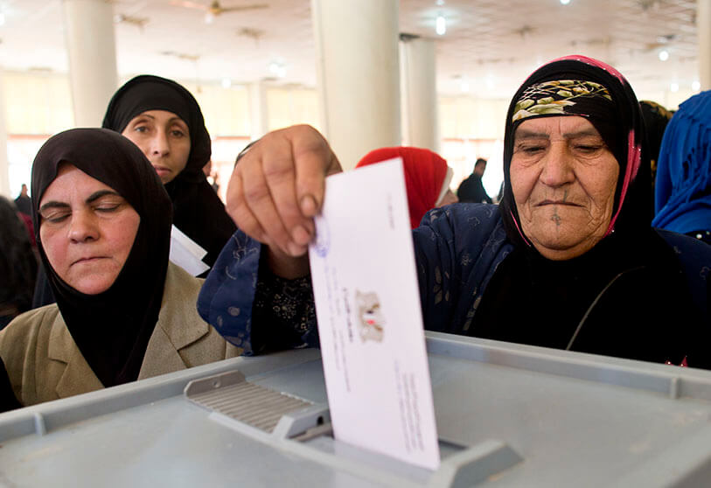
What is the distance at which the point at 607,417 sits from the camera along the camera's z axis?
58 centimetres

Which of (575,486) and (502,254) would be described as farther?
(502,254)

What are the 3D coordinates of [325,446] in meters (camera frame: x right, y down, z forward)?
(-0.03, 0.19, 0.56)

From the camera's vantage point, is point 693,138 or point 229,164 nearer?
point 693,138

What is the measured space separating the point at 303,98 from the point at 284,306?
54.5ft

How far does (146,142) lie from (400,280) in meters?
2.00

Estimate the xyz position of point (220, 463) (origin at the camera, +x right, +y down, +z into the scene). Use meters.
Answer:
(-0.12, 0.19, 0.54)

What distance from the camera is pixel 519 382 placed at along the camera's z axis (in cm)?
69

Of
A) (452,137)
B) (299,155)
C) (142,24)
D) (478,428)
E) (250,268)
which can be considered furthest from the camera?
(452,137)

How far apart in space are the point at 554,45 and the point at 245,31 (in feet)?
22.2

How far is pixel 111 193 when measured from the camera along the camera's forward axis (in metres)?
1.31

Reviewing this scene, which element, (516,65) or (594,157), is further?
(516,65)

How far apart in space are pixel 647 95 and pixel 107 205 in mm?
23059

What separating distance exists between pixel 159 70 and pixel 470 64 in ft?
23.9

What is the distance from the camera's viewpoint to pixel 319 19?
16.7ft

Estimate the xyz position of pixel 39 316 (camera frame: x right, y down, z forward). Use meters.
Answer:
(-0.71, 0.16, 1.37)

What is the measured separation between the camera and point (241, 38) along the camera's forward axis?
1123cm

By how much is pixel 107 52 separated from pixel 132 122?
6.29 m

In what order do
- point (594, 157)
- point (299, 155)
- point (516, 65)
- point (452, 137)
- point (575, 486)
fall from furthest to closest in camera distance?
point (452, 137) → point (516, 65) → point (594, 157) → point (299, 155) → point (575, 486)

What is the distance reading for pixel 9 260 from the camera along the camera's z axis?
2.39 m

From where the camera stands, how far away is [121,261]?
4.31 feet

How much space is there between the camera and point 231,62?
1316 cm

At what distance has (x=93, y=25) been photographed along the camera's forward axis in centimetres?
776
